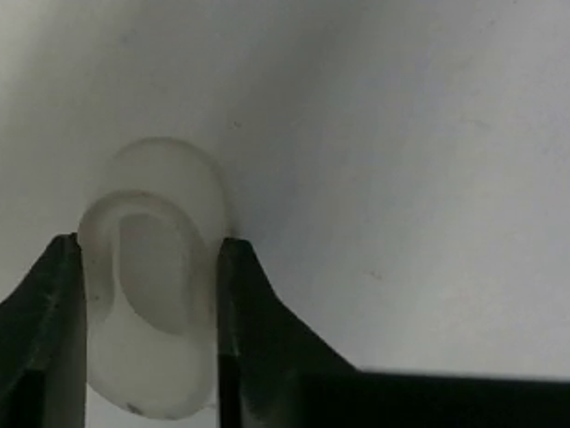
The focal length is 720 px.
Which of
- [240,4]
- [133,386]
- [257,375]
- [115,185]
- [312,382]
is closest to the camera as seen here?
[312,382]

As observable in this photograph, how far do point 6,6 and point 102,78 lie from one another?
0.022m

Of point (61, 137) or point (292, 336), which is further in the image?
point (61, 137)

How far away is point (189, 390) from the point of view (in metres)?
0.178

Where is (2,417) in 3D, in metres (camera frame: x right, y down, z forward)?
(-0.027, 0.019, 0.066)

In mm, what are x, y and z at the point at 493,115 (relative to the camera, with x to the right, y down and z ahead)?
(36, -18, 133)

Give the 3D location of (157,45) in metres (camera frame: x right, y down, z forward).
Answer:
(-0.023, -0.031, 0.128)

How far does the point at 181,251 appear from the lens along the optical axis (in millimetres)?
153

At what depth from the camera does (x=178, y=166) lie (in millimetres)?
143

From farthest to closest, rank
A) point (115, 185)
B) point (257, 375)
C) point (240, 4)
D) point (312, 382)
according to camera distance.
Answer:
point (115, 185) > point (240, 4) > point (257, 375) > point (312, 382)

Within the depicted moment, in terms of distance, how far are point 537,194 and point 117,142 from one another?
0.081 m

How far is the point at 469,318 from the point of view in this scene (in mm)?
163

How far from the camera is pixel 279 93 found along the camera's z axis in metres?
0.132

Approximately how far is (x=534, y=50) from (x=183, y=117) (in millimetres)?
62

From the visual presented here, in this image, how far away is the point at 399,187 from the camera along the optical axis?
0.144 metres

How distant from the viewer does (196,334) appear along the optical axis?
0.545 ft

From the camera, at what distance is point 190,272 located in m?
0.156

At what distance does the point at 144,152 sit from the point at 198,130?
0.012 meters

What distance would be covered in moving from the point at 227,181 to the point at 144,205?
0.71 inches

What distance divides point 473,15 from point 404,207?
0.041 meters

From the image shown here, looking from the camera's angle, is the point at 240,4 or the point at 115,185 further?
the point at 115,185

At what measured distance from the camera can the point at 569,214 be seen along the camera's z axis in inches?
5.70

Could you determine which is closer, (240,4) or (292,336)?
(292,336)
